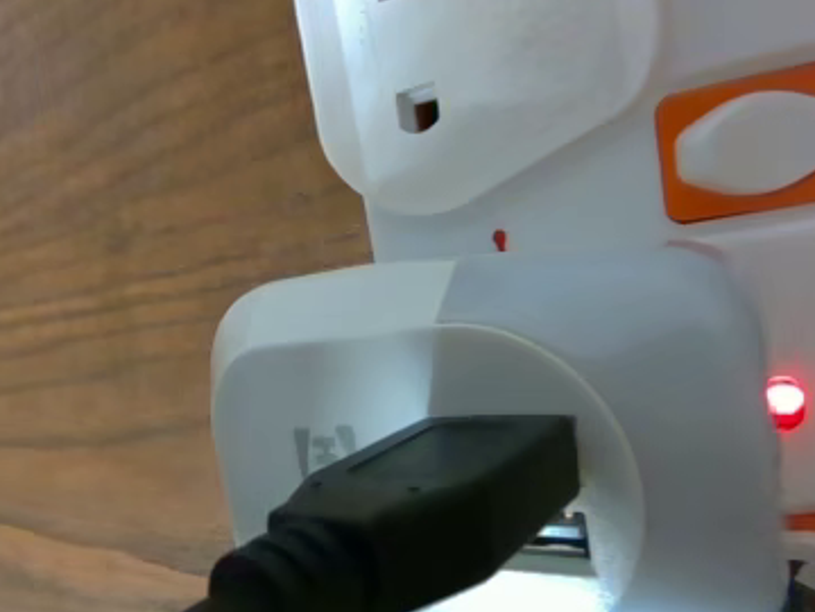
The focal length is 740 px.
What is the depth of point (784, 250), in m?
0.087
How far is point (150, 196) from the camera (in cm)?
17.2
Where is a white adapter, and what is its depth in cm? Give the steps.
Position in the image: (472, 71)
Edges: (313, 97), (635, 97)
Size in the image = 635 - 313 = 322 px
Real size: about 4.4 cm
Depth = focal length * real size / size in the image = 740 * 4.4 / 322 = 10.1 cm
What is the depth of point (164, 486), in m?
0.192
